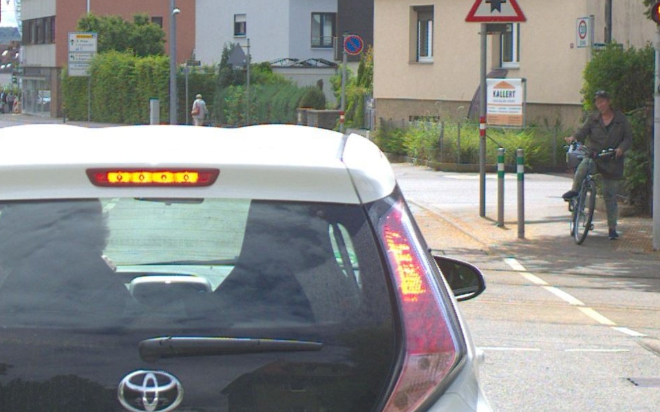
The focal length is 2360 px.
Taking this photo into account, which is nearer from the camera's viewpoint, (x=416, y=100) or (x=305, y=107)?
(x=416, y=100)

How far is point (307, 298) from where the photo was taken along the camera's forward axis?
5.22 m

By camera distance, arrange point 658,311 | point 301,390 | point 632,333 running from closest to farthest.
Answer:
point 301,390 < point 632,333 < point 658,311

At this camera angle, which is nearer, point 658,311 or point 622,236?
point 658,311

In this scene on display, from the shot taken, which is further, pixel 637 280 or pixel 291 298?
pixel 637 280

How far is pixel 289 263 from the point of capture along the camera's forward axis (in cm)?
520

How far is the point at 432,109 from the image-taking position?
2245 inches

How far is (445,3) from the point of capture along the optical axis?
56.2 metres

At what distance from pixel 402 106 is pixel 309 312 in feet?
175

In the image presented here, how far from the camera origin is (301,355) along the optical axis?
4.99 m

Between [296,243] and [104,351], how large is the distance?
516 mm

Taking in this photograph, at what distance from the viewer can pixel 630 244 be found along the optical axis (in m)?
25.9

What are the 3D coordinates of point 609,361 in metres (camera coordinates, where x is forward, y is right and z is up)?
(15.53, 1.82, -1.01)

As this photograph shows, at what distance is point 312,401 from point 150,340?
0.40m

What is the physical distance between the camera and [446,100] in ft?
185

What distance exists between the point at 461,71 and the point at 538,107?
5705 millimetres

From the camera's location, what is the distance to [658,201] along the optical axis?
28939mm

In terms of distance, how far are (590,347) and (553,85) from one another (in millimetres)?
35806

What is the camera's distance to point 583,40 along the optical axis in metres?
50.9

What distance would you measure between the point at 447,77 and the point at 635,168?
30.0 m

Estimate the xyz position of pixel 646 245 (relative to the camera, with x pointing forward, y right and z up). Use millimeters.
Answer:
(25907, 3453, -421)

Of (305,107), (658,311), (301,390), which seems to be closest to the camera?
(301,390)

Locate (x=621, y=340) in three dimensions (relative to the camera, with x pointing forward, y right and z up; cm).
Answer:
(1692, 207, -95)
